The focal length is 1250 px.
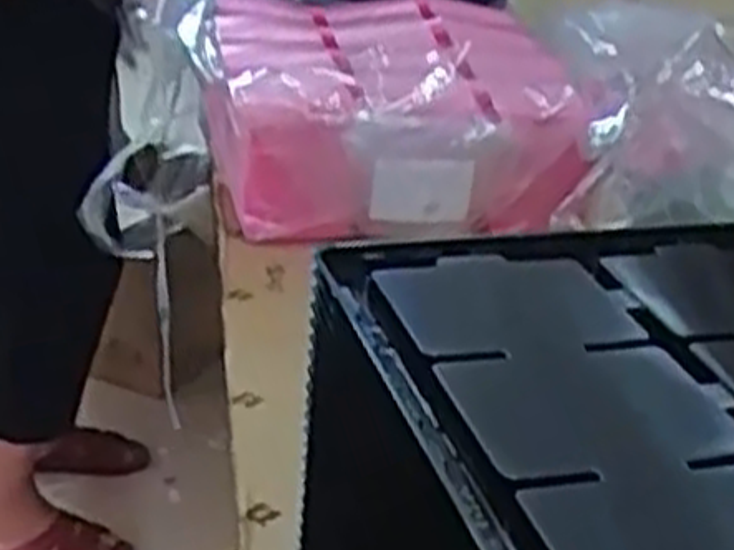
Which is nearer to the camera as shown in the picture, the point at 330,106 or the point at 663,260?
the point at 663,260

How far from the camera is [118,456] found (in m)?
1.969

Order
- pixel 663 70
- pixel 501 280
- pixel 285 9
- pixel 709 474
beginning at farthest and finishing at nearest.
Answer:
pixel 285 9, pixel 663 70, pixel 501 280, pixel 709 474

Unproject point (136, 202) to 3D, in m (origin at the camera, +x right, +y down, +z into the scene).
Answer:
(-0.369, -0.115, 2.028)

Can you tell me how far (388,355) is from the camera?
46.7 cm

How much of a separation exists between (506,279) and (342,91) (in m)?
0.568

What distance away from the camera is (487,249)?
0.563m

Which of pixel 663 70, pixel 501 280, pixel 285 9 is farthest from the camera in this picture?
pixel 285 9

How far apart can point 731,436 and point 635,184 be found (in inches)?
23.70

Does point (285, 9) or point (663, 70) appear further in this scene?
point (285, 9)

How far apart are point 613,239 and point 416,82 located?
499 millimetres

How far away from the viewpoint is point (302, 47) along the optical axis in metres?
1.254

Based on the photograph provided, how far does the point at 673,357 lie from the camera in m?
0.475

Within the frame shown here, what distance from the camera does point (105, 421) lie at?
230.5 centimetres

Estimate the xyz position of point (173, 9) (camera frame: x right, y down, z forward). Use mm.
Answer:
(-213, -292, 1397)

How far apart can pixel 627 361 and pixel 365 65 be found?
0.669 meters

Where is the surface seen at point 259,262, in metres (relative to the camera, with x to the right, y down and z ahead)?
(-0.087, -0.010, 1.024)

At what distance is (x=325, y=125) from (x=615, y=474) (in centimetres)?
66.3

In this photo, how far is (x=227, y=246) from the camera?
1.057 m

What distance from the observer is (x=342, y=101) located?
1080 millimetres

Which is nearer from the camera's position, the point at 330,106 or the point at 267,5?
the point at 330,106

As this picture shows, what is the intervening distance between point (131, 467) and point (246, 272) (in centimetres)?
104.7

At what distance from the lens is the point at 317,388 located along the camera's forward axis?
0.572 meters
